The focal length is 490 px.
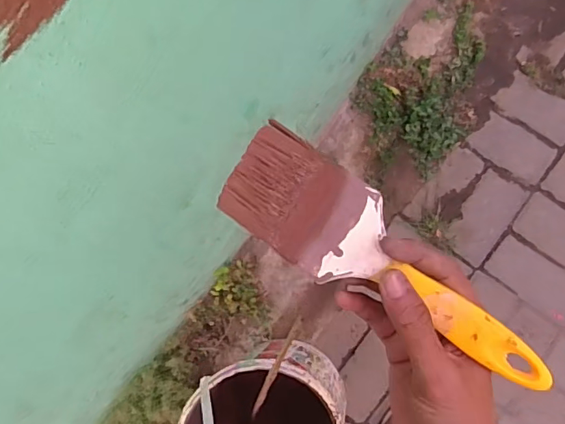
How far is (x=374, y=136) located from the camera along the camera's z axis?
108.7 centimetres

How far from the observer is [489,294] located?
40.91 inches

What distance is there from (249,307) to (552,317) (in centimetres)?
64.7

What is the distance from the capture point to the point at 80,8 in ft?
0.911

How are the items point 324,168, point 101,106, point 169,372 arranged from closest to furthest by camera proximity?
point 324,168
point 101,106
point 169,372

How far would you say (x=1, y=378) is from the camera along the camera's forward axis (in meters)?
0.480

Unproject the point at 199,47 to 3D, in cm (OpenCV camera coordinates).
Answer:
(-6.7, -13.4, 40.7)

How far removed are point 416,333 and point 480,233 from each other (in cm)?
89.6

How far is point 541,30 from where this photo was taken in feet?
3.575

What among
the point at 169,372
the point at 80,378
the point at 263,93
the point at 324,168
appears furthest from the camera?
the point at 169,372

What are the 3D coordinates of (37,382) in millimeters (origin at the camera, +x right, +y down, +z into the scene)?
(-271, 189, 563)

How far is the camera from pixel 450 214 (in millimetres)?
1080

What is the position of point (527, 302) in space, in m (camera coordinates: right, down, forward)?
(0.545, 0.200, 1.073)

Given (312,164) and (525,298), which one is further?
(525,298)

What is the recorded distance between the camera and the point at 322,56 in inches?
27.91

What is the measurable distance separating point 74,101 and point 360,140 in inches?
33.03

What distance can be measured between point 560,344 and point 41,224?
1.057 metres

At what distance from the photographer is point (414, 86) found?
107.0cm

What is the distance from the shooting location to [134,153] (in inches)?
16.46

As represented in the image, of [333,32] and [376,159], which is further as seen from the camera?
[376,159]

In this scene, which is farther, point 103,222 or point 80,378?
point 80,378

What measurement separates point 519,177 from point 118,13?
987 millimetres

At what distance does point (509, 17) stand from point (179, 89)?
0.975 metres
